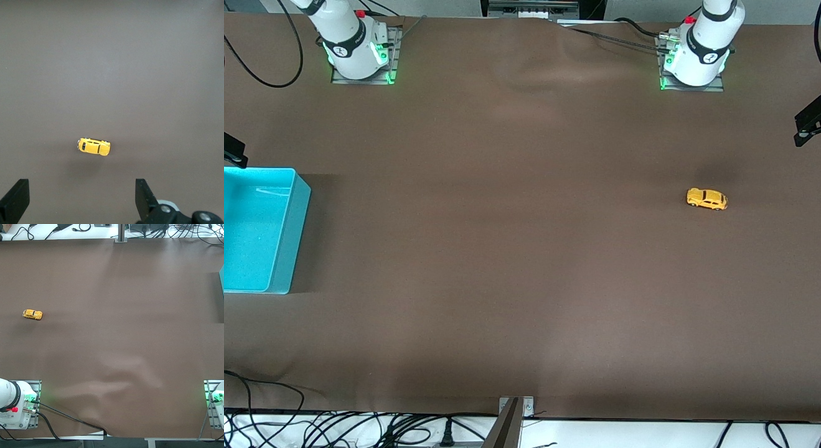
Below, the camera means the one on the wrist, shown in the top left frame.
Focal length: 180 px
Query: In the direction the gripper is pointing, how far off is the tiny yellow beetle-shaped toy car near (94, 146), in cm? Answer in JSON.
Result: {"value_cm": 42.1}
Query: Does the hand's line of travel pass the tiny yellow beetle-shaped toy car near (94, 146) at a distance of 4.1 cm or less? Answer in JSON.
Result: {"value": false}
